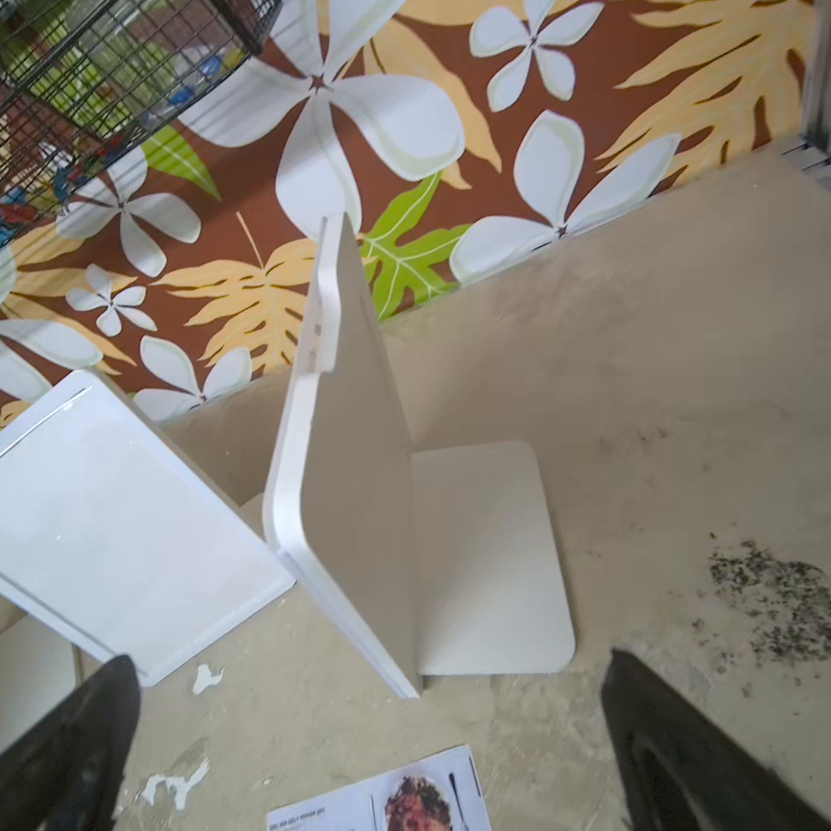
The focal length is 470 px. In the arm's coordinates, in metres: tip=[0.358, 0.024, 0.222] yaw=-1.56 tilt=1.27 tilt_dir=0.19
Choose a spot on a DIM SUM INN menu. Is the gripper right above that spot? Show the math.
DIM SUM INN menu: at (428, 794)
Spot straight below the gripper: (578, 804)
Offset right in the picture ≈ -0.079 m
Offset up in the picture ≈ 0.008 m
Picture right, in the arm's axes = (cos(yaw), sin(yaw)) = (cos(-1.56), sin(-1.56)) = (0.011, -1.000)
Picture up, in the arm's axes = (-sin(yaw), cos(yaw)) = (1.000, 0.011)
Move = offset right × picture right + offset up × picture up = -0.079 × (0.011, -1.000) + 0.008 × (1.000, 0.011) = (0.007, 0.079) m
New position = tip + move = (0.358, 0.024) + (0.007, 0.079) = (0.365, 0.103) m
Length of the move = √(0.007² + 0.079²) = 0.079 m
Lined up (within 0.02 m)? 0.079 ≥ 0.02, so no
